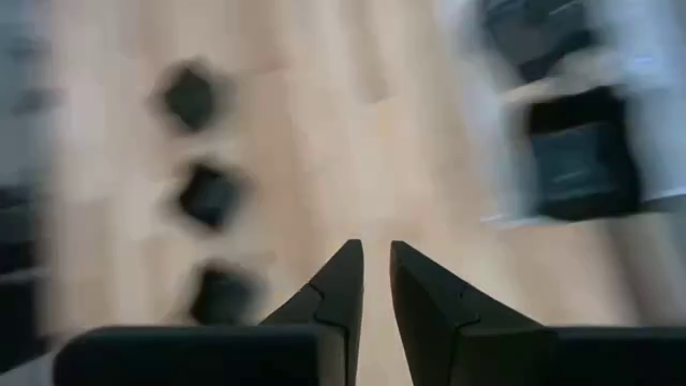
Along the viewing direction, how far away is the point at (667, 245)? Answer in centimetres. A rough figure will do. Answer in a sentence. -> In this image, the depth of the point at (667, 245) is roughly 39cm.
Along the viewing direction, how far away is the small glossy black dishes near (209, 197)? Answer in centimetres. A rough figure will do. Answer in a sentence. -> In this image, the depth of the small glossy black dishes near (209, 197) is roughly 46cm.
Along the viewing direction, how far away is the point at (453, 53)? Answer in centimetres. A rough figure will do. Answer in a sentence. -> In this image, the depth of the point at (453, 53) is roughly 46cm.
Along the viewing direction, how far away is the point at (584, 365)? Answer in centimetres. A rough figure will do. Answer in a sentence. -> In this image, the depth of the point at (584, 365) is roughly 4cm.
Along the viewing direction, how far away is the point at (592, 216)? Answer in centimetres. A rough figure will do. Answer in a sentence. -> In this image, the depth of the point at (592, 216) is roughly 27cm.
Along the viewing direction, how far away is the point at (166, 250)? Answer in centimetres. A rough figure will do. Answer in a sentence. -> In this image, the depth of the point at (166, 250) is roughly 48cm.
